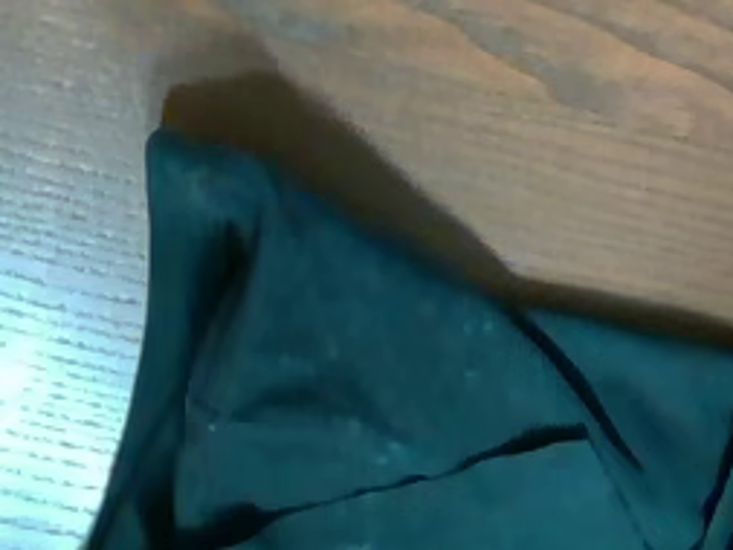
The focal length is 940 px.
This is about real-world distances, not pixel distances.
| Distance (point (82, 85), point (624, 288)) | 161 mm |
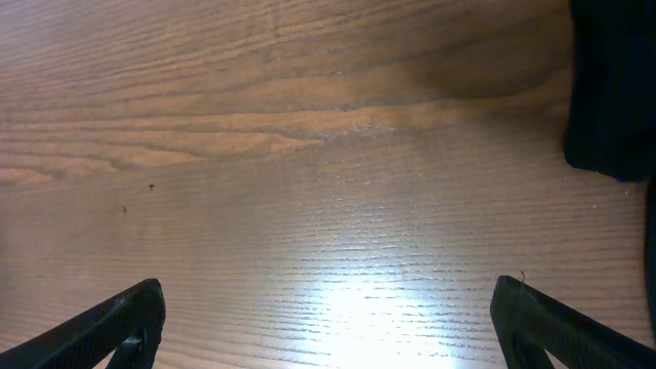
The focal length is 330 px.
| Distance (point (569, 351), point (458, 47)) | 188 mm |
